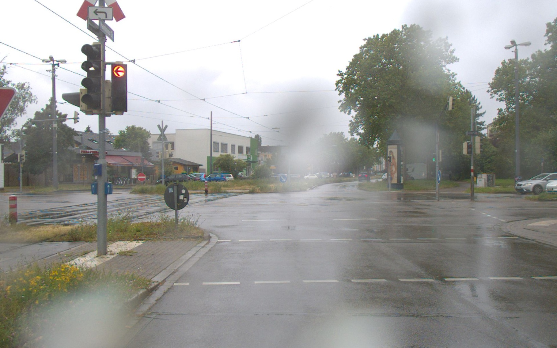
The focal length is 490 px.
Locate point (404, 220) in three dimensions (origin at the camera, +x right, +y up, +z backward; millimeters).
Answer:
(3859, -1354, -15126)

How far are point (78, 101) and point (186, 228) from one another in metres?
3.70

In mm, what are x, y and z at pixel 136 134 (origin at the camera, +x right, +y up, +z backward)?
(-19998, 5251, -69676)

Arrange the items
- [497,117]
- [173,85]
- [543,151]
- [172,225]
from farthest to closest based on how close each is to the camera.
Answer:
1. [543,151]
2. [497,117]
3. [172,225]
4. [173,85]

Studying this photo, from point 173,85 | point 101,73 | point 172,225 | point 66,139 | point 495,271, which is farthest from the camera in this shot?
point 66,139

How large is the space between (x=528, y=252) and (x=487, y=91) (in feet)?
117

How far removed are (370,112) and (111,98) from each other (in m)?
42.4

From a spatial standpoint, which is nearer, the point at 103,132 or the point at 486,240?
the point at 103,132

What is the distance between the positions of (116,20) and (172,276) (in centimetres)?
411

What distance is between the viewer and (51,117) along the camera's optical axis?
4931 centimetres

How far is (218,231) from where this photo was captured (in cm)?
1238

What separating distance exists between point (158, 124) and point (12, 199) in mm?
25206

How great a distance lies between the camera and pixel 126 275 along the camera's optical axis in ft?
20.9

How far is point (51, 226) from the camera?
13.0 meters

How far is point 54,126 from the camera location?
42.0 metres

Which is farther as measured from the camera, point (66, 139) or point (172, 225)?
point (66, 139)

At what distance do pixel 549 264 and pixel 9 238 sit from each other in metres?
10.7

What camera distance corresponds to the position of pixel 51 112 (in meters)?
48.7

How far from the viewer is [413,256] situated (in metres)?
9.05

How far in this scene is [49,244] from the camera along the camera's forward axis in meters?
10.5

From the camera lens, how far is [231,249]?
946 centimetres

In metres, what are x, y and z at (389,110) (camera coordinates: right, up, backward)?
(11.11, 6.00, -49.16)
